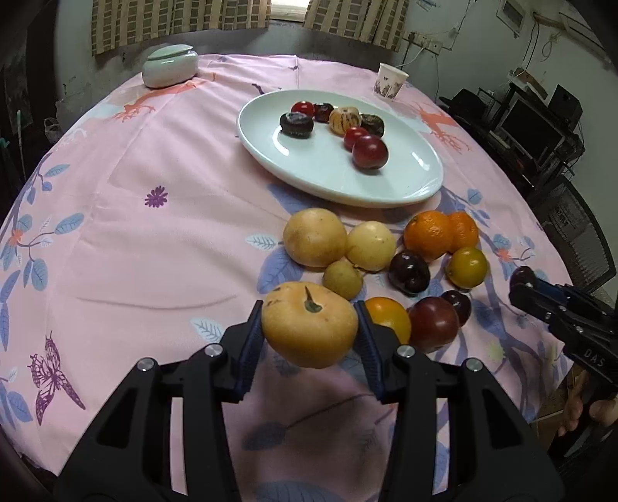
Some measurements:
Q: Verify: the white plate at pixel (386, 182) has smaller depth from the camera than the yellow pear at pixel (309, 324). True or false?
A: false
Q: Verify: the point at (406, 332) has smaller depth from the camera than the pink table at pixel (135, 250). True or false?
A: true
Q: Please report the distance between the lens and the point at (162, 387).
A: About 6.1cm.
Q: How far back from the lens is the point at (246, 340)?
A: The depth is 8.6cm.
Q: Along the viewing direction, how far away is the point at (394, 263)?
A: I'd say 16.9cm.
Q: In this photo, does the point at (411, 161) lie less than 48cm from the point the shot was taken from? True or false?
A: true
